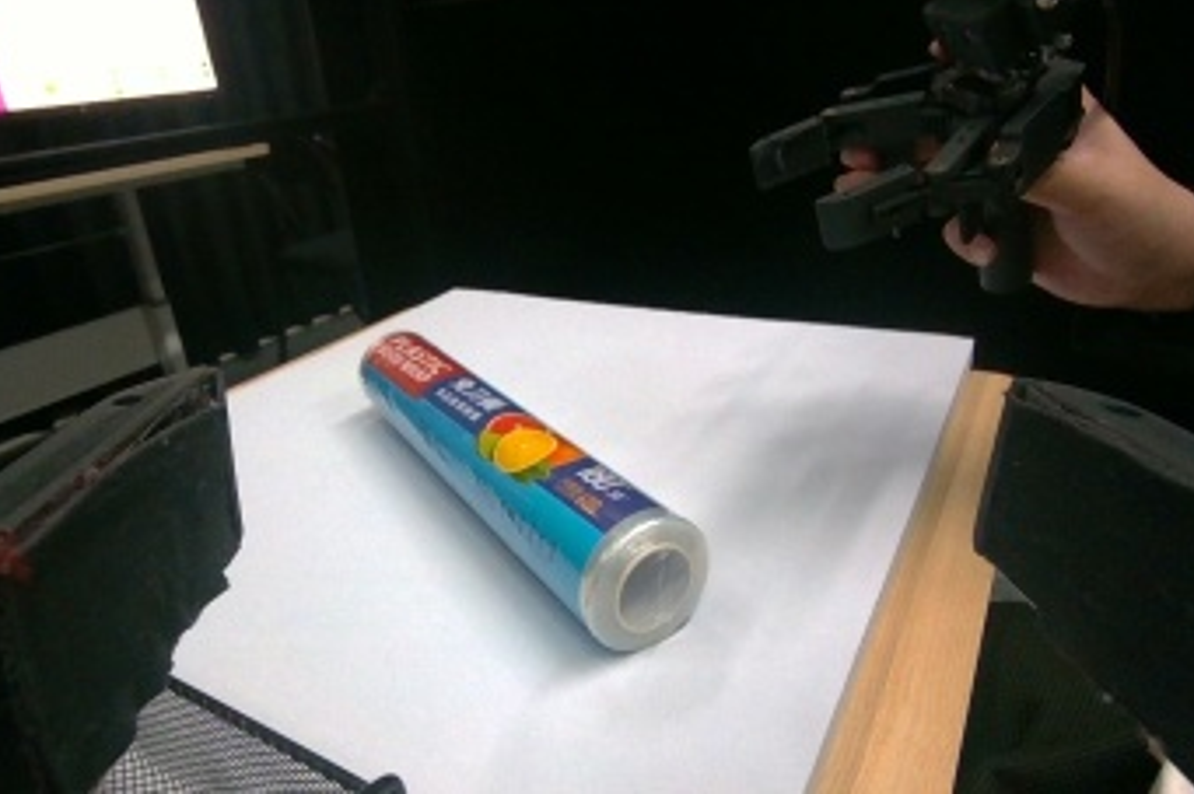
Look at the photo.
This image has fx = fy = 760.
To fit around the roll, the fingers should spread 6 cm.
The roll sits 30 cm from the camera.
